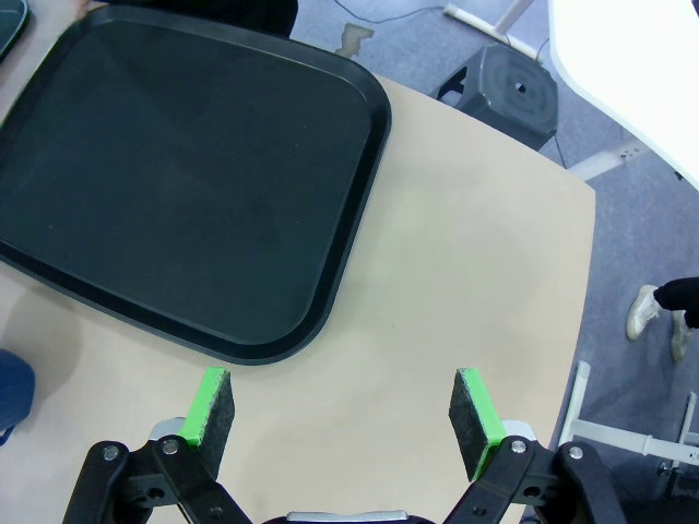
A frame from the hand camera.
Q: Compare the depth of pixel x=514, y=98 and pixel x=540, y=433. Which is farther?
A: pixel x=514, y=98
Q: distance pixel x=540, y=433 and the dark stool at x=513, y=92
Give it in mm. No need to be exact. Digits only.
A: 908
Q: is the camera less than 500 mm away from the dark stool at x=513, y=92
True or false?
A: false
